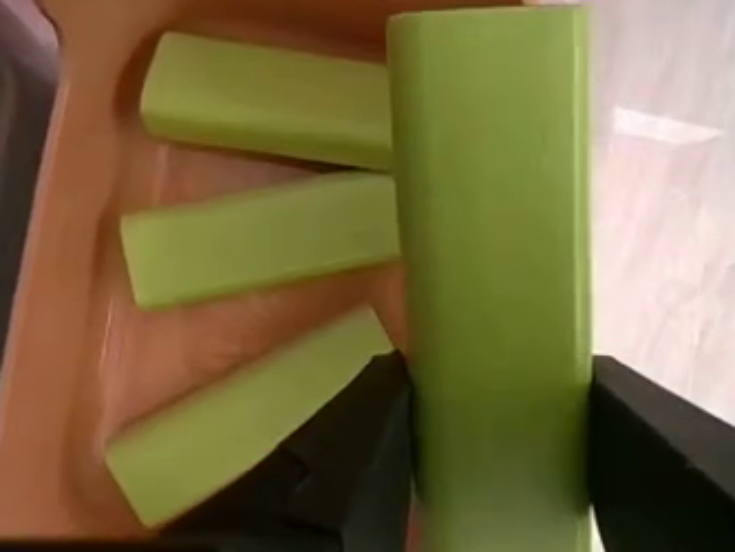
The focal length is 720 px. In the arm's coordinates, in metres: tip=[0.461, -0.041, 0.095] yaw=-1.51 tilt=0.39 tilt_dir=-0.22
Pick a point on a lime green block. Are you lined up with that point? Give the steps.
Lime green block: at (486, 268)
Going straight down, the gripper lands at: (491, 389)
Error right in the picture ≈ -0.005 m
Error up in the picture ≈ 0.018 m
Picture right, in the arm's axes = (cos(yaw), sin(yaw)) = (cos(-1.51), sin(-1.51)) = (0.061, -0.998)
Picture up, in the arm's axes = (-sin(yaw), cos(yaw)) = (0.998, 0.061)
Move = error right × picture right + error up × picture up = -0.005 × (0.061, -0.998) + 0.018 × (0.998, 0.061) = (0.018, 0.006) m
Goal = tip + move = (0.461, -0.041) + (0.018, 0.006) = (0.479, -0.035) m
Distance to move = √(0.018² + 0.006²) = 0.019 m
Lined up (within 0.02 m)? 0.019 < 0.02, so yes
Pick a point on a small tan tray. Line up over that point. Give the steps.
Small tan tray: at (69, 202)
Going straight down, the gripper lands at: (491, 389)
Error right in the picture ≈ -0.082 m
Error up in the picture ≈ 0.034 m
Picture right, in the arm's axes = (cos(yaw), sin(yaw)) = (cos(-1.51), sin(-1.51)) = (0.061, -0.998)
Picture up, in the arm's axes = (-sin(yaw), cos(yaw)) = (0.998, 0.061)
Move = error right × picture right + error up × picture up = -0.082 × (0.061, -0.998) + 0.034 × (0.998, 0.061) = (0.029, 0.084) m
Goal = tip + move = (0.461, -0.041) + (0.029, 0.084) = (0.490, 0.043) m
Distance to move = √(0.029² + 0.084²) = 0.089 m
Already lined up (within 0.02 m)? 0.089 ≥ 0.02, so no
